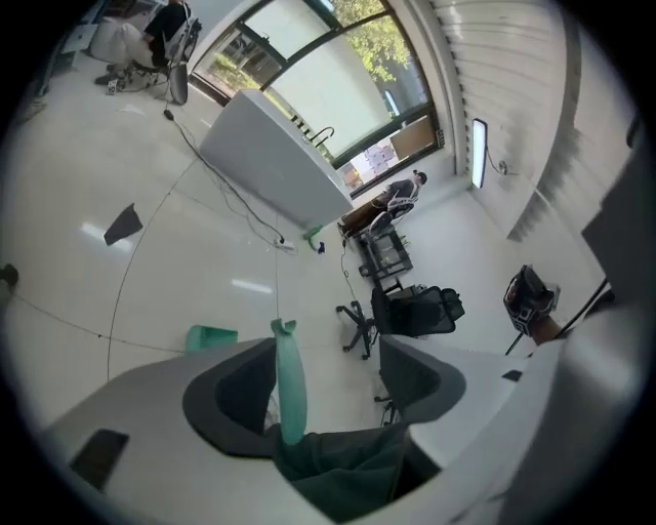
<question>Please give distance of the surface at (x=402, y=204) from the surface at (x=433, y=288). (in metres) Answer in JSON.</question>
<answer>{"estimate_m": 2.25}</answer>
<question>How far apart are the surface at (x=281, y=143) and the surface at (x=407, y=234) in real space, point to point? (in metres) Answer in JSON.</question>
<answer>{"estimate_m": 4.91}</answer>
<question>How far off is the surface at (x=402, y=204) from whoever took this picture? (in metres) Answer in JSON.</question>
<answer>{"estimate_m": 3.65}</answer>
